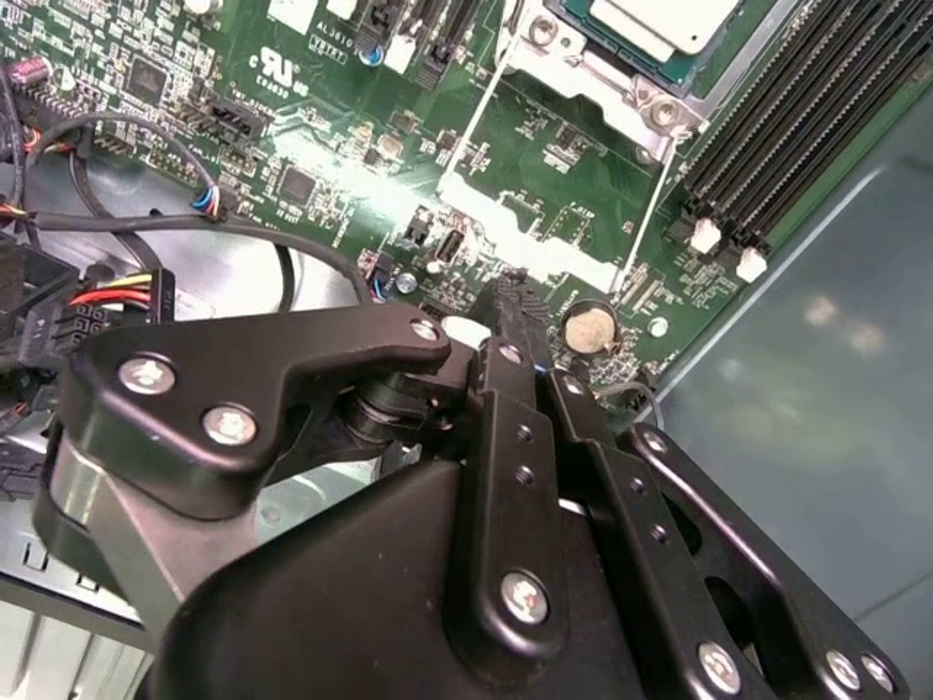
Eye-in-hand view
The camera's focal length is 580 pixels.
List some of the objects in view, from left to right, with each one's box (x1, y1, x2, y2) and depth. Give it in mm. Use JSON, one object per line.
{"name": "green motherboard", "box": [0, 0, 926, 385], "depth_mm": 199}
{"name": "black cable", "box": [25, 111, 217, 188], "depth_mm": 194}
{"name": "black cable", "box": [69, 150, 163, 270], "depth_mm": 205}
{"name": "black cable", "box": [274, 245, 296, 312], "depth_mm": 236}
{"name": "black cable", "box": [595, 381, 665, 430], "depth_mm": 238}

